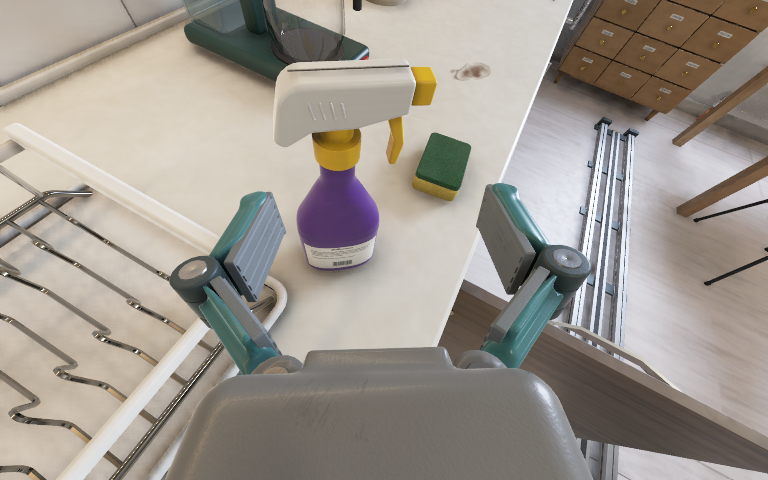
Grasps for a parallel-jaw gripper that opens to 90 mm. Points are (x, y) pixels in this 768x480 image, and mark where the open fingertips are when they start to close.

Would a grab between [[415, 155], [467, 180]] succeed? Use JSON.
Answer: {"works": true}

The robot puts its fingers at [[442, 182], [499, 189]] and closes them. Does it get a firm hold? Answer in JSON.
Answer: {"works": false, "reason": "finger_hits_object"}

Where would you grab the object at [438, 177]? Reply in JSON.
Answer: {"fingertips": [[413, 161], [467, 179]]}

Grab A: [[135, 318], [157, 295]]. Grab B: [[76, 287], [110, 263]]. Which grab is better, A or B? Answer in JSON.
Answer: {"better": "B", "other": "off_balance"}

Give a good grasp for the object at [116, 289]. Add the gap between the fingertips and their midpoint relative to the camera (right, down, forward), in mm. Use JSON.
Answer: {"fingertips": [[96, 293], [120, 272]], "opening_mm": 26, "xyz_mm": [-278, 43, 283]}

